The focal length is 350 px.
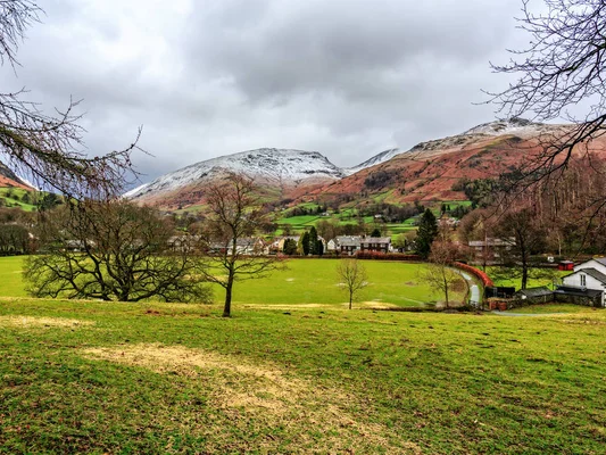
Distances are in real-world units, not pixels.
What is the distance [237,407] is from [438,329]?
13322mm

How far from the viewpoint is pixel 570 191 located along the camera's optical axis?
4898 mm

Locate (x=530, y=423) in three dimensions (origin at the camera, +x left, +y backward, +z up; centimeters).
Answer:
(-421, -644, -363)

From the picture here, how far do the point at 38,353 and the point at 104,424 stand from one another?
4.28m

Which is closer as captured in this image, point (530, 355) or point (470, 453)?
point (470, 453)

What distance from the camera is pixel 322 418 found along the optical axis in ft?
20.6

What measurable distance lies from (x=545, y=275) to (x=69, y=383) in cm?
5043

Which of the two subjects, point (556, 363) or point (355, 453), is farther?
point (556, 363)

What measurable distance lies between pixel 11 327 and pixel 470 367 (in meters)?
13.7

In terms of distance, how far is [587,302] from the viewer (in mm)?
37915

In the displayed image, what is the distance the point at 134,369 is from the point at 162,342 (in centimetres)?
340

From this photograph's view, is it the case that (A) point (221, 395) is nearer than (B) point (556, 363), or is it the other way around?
(A) point (221, 395)

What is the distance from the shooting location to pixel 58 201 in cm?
519

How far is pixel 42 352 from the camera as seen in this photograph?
323 inches

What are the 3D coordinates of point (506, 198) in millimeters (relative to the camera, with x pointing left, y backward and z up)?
(-2901, -4961, 412)

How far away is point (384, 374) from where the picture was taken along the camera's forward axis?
8.94 meters

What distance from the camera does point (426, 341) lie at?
1293 centimetres

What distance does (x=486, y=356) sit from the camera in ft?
36.3

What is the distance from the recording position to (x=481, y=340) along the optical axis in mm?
13928

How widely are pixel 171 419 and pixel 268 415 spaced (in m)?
1.64

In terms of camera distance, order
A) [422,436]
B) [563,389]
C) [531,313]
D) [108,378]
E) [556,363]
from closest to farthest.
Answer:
[422,436], [108,378], [563,389], [556,363], [531,313]

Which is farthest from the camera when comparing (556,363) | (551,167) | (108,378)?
(556,363)

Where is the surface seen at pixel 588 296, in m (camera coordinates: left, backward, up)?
(-31.47, -38.22, -7.60)
